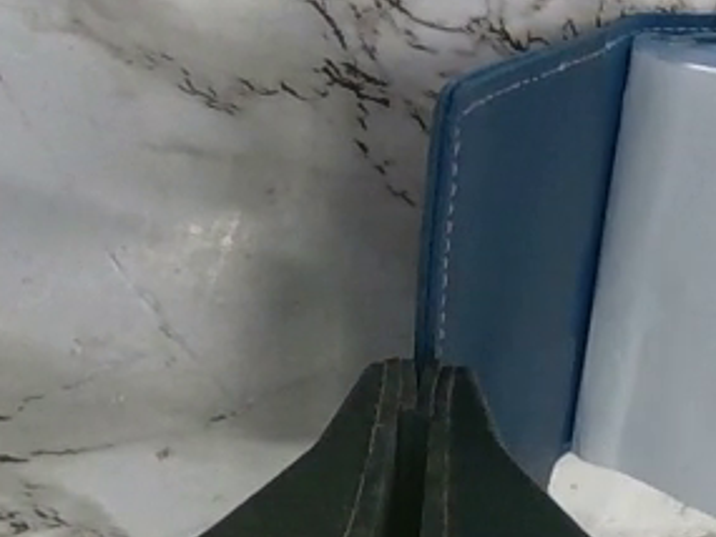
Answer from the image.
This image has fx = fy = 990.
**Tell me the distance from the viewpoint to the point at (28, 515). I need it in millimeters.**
about 190mm

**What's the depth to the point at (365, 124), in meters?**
about 0.183m

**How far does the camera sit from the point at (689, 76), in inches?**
about 7.1in

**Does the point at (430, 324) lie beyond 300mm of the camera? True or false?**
false

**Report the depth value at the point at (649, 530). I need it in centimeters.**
about 26.2cm

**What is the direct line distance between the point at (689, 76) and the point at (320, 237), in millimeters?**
about 76mm

